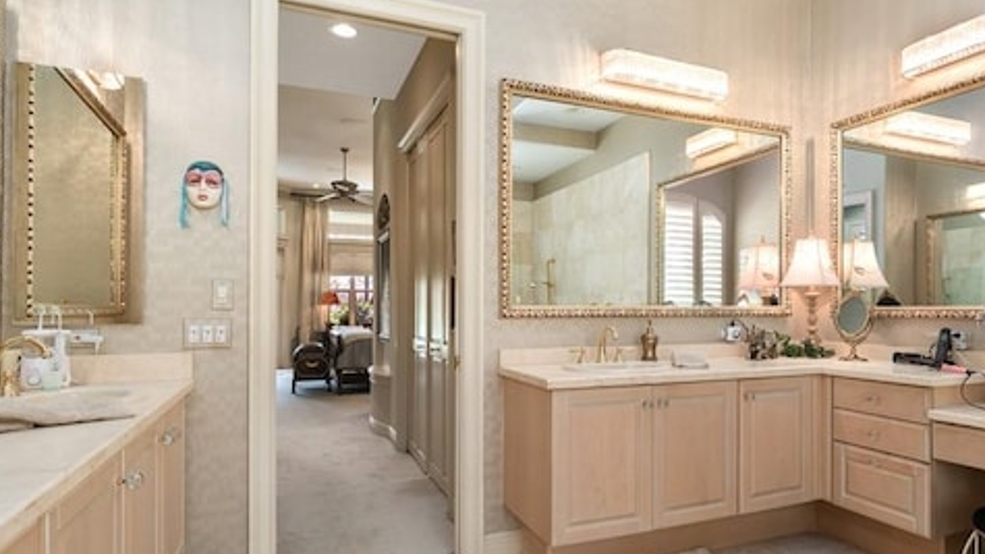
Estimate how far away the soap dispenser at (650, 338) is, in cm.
289.8
